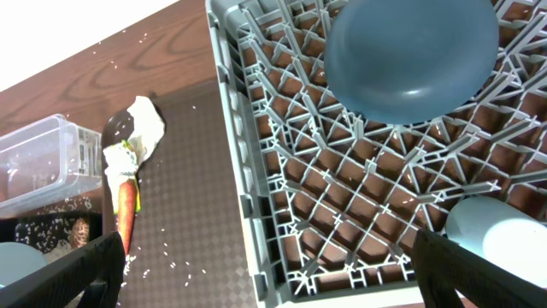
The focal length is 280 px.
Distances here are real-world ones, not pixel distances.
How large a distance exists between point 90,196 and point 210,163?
27.9 centimetres

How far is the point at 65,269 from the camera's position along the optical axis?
69mm

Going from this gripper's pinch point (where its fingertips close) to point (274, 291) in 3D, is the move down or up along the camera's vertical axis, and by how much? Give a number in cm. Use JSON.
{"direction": "down", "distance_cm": 14.0}

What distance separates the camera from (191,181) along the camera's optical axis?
48.5 centimetres

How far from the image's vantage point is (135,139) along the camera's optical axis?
0.525 m

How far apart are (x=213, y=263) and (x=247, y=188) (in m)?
0.167

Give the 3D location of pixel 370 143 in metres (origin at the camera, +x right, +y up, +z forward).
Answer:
(0.143, 0.013, 0.396)

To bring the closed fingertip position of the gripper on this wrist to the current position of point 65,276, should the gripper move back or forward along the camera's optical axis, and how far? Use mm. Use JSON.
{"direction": "back", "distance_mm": 27}

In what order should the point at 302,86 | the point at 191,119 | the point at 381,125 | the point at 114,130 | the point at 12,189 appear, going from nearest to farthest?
the point at 381,125
the point at 302,86
the point at 191,119
the point at 114,130
the point at 12,189

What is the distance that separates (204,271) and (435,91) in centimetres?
41.1

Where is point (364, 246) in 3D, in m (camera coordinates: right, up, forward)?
(0.127, -0.128, 0.375)

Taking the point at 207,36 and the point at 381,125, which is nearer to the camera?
the point at 381,125

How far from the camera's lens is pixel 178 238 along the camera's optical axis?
472 mm

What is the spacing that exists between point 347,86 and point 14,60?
2.513 ft

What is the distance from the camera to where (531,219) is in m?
0.250

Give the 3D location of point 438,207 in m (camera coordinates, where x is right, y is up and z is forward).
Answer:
(0.214, -0.070, 0.353)

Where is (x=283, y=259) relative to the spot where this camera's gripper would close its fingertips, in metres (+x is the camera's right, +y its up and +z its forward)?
(0.018, -0.119, 0.304)

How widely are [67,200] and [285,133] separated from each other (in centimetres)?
48.5

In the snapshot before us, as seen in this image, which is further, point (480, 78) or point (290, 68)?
point (290, 68)

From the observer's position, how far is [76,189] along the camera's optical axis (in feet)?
1.740

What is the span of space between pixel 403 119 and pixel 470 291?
0.947 ft

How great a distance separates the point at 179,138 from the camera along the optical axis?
511 mm

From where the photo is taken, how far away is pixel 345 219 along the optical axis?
0.384 meters

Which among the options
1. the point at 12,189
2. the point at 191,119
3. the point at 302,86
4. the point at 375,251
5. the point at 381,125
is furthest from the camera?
the point at 12,189

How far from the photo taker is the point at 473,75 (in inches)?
11.46

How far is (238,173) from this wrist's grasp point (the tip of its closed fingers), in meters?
0.265

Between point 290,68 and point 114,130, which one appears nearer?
point 290,68
